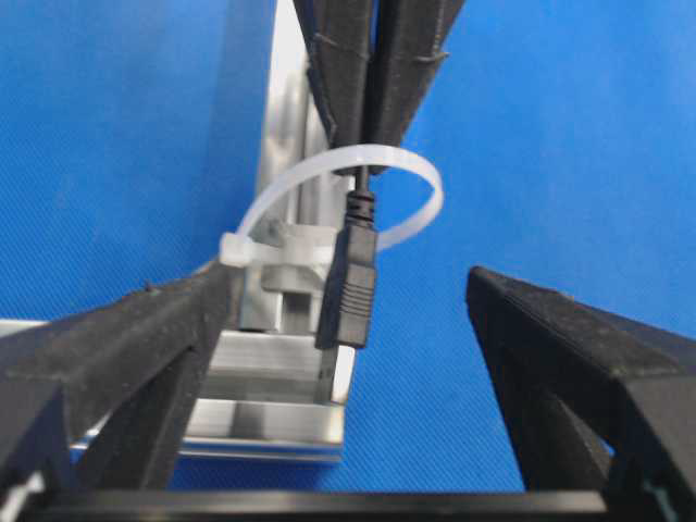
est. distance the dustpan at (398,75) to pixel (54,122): no dustpan in view
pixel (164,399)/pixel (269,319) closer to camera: pixel (164,399)
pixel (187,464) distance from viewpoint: 192 mm
